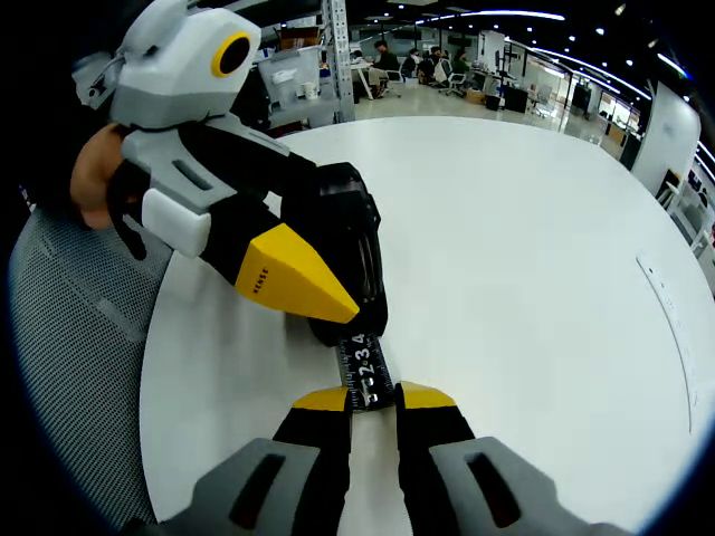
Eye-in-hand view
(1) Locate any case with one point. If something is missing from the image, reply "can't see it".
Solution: <352, 240>
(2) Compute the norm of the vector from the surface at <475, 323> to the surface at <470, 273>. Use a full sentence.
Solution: A string stretched from the surface at <475, 323> to the surface at <470, 273> would measure 42 millimetres.
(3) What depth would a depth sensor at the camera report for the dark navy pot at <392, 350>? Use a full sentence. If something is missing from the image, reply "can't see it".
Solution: can't see it
